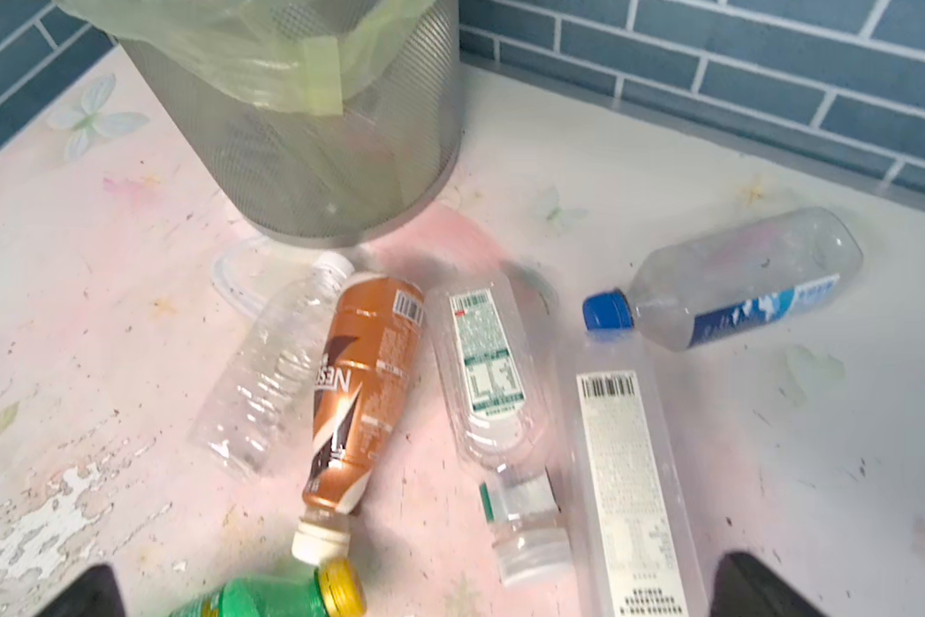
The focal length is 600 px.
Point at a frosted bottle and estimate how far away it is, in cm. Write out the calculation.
Position in the image: (710, 286)
Opposite edges: (586, 323), (857, 244)
Apparent span = √((857 - 586)² + (323 - 244)²) = 282 px
Real span ≈ 16.8 cm
Depth = focal length × real span / apparent span = 600 × 16.8 / 282 = 35.7 cm
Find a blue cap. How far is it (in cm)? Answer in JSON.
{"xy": [604, 308], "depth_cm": 37.9}
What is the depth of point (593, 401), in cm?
33.2
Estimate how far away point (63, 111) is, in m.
0.632
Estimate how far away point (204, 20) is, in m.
0.237
